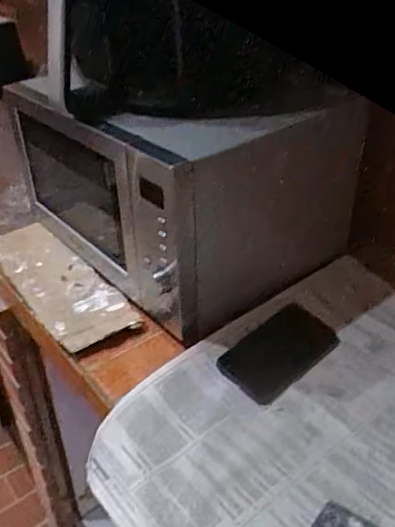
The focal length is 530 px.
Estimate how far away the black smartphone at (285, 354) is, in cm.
67.7
